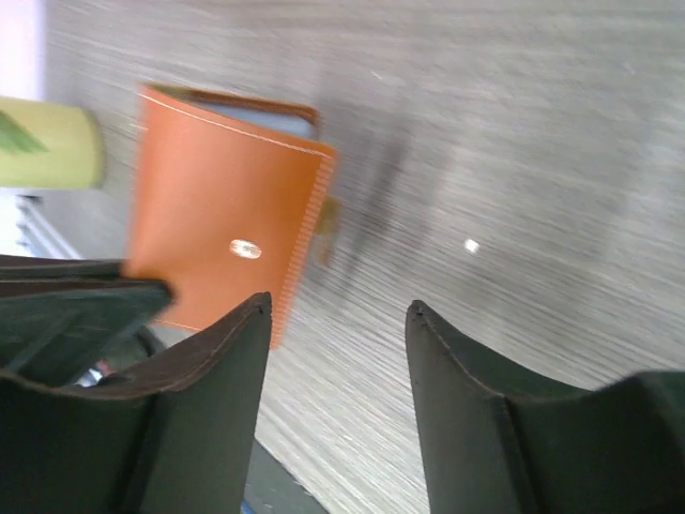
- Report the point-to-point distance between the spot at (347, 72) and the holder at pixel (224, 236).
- 111 mm
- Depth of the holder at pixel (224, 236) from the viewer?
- 172 mm
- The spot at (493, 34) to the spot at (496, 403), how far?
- 159 mm
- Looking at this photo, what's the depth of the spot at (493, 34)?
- 169 mm
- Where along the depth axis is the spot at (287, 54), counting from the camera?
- 243 mm
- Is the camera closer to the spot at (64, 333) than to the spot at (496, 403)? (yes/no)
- no
